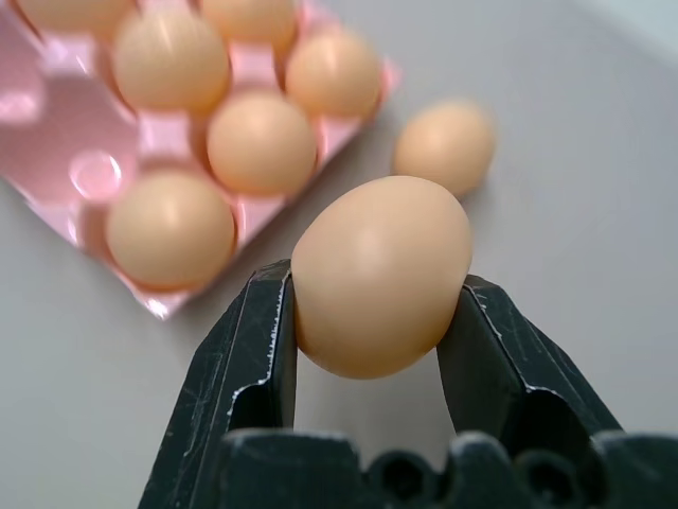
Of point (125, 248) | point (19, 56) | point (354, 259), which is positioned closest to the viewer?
point (354, 259)

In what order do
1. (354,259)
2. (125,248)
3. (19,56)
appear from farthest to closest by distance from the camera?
1. (19,56)
2. (125,248)
3. (354,259)

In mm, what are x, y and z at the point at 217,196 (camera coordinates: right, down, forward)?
(-38, -18, 136)

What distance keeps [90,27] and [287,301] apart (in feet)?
0.481

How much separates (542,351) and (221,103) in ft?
0.461

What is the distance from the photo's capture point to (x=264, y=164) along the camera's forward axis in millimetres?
142

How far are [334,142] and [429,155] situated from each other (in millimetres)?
38

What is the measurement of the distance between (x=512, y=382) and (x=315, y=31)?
6.39 inches

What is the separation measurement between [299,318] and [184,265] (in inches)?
2.42

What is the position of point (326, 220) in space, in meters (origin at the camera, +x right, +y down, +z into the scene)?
(-0.002, -0.007, 0.090)

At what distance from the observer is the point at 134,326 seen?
0.151m

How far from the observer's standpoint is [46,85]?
14.9 centimetres

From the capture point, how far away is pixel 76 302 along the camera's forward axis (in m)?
0.151

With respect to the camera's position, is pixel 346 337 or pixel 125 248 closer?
pixel 346 337

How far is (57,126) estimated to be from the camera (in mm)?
155

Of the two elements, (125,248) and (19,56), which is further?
(19,56)

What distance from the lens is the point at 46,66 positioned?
5.78 inches

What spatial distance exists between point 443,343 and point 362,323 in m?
0.022

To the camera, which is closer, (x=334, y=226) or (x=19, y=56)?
(x=334, y=226)

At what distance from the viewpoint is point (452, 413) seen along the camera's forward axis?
0.272 ft

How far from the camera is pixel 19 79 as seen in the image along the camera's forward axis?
6.48 inches

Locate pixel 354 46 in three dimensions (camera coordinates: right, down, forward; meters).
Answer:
(0.008, -0.081, 0.162)

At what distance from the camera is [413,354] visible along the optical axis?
0.277ft
